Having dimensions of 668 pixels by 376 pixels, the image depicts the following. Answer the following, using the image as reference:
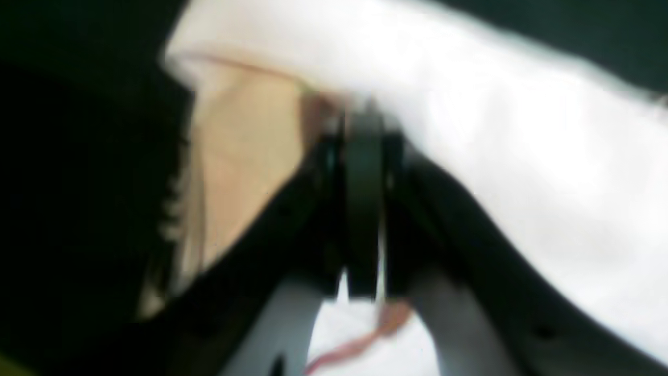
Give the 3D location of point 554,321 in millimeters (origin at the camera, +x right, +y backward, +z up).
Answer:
(30, -57, -18)

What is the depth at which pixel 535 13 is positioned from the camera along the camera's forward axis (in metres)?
0.143

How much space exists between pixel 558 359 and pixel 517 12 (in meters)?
0.127

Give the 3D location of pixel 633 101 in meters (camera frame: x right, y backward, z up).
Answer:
(0.103, -0.142, 0.030)

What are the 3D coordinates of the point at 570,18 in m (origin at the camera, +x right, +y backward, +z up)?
(0.081, -0.142, 0.058)

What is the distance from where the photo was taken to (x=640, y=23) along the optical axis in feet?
0.453

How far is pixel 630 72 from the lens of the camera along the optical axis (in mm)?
142

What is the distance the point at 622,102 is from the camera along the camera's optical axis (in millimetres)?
141

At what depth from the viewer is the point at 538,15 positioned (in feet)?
0.470

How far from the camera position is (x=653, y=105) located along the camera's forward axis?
5.60 inches

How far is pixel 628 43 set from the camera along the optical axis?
5.52 inches

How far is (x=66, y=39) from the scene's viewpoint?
194mm

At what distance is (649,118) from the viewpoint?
14.1 centimetres
